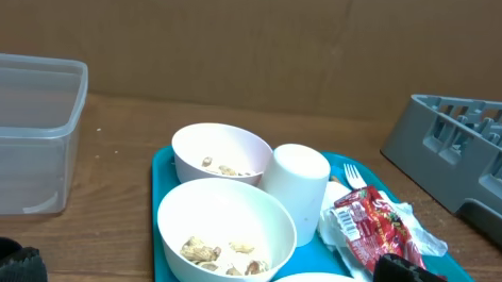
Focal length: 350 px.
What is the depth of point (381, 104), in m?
0.70
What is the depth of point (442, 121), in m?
0.48
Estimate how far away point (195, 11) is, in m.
0.54
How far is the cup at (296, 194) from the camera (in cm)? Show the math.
Physical span ≈ 6.1 cm
Opposite edges: (259, 186), (322, 201)
Span in pixels = √((322 − 259)² + (201 − 186)²) = 65 px
Distance from the camera = focal length × physical span / span in pixels = 350 × 6.1 / 65 = 32.8 cm
